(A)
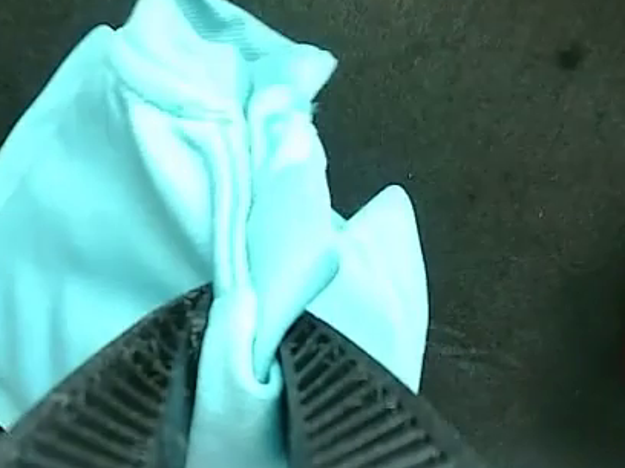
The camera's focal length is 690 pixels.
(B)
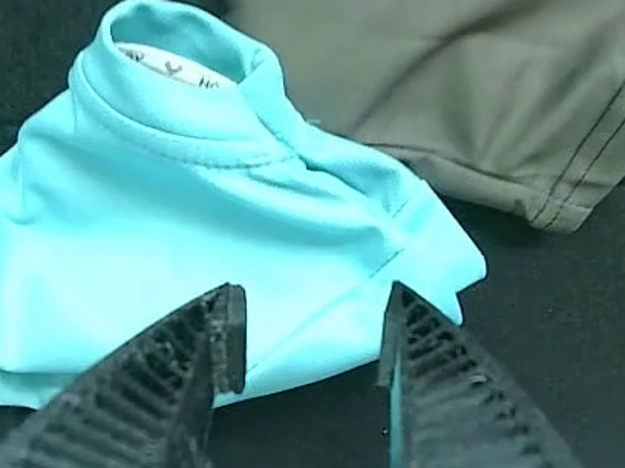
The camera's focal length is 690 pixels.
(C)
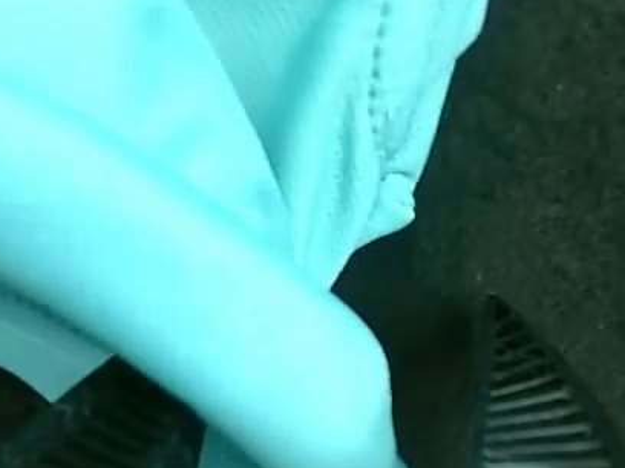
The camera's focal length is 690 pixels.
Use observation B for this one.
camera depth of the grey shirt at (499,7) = 0.229 m
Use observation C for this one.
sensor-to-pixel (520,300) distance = 0.142 m
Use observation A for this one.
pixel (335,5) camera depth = 0.262 m
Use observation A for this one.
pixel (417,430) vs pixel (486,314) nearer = pixel (417,430)
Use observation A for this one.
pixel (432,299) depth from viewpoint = 0.277 m
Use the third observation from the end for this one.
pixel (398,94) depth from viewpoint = 0.267 m
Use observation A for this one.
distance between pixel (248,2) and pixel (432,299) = 0.135 m
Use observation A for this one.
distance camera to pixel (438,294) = 0.276 m
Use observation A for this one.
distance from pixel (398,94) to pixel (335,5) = 0.041 m
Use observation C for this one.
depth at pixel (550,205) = 0.137 m
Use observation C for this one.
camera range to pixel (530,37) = 0.126 m
